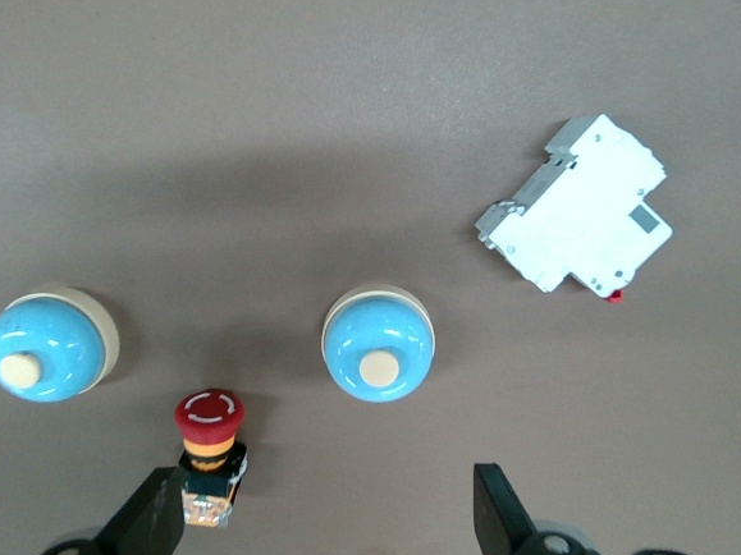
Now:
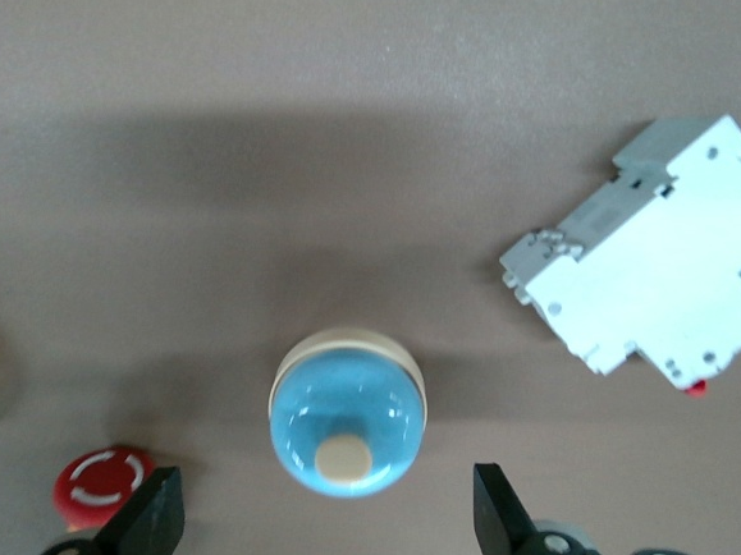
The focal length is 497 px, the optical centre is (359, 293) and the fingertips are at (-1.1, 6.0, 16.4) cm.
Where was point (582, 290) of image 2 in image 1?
[528, 236]
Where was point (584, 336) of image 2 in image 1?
[534, 267]
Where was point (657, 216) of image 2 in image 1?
[569, 183]
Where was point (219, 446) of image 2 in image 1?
[286, 382]
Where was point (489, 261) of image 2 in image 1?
[468, 226]
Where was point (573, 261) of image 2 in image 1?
[519, 216]
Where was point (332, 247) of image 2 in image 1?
[357, 227]
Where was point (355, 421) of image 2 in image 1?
[384, 344]
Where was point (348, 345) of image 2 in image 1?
[375, 294]
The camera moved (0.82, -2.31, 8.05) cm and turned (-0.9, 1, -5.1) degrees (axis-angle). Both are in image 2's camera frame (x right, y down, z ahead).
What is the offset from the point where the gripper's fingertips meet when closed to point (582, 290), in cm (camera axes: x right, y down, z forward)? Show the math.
In image 1: (528, 236)
Lens distortion: small
Corrected for the turn = (528, 236) rotated by (0.9, -1, 5.1) degrees = (523, 243)
Disparity in x = 523 − 582 = -59 px
Pixels from centre = 523 − 359 = 164 px
Depth = (focal length × move right − pixels from centre × move ahead) / disparity = (497 × 0.82 − 164 × 8.05) / (-59) = (407.54 − 1320.2) / (-59) = -912.66 / (-59) = 15.5 cm
Right of the camera = (x − centre x) × depth / focal length = (582 − 359) × 15.5 / 497 = 7.0 cm
Down from the camera = (y − centre y) × depth / focal length = (290 − 293) × 15.5 / 497 = -0.1 cm
From the fingertips = (right, down, depth) − fingertips = (7.0, -0.1, 15.5) − (-1.1, 6.0, 16.4) = (8.1, -6.1, -0.9) cm
Between the fingers? no
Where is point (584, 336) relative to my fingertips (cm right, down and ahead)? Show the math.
In image 1: (534, 267)
Lens distortion: small
Corrected for the turn = (534, 267) rotated by (0.9, -1, 5.1) degrees = (526, 275)
Disparity in y = 275 − 336 = -61 px
Pixels from centre = 275 − 293 = -18 px
Depth = (focal length × move down − pixels from centre × move ahead) / disparity = (497 × (-2.31) − (-18) × 8.05) / (-61) = (-1148.07 − (-144.9)) / (-61) = -1003.17 / (-61) = 16.4 cm
Right of the camera = (x − centre x) × depth / focal length = (584 − 359) × 16.4 / 497 = 7.4 cm
Down from the camera = (y − centre y) × depth / focal length = (336 − 293) × 16.4 / 497 = 1.4 cm
From the fingertips = (right, down, depth) − fingertips = (7.4, 1.4, 16.4) − (-1.1, 6.0, 16.4) = (8.5, -4.6, 0.0) cm
Between the fingers? no
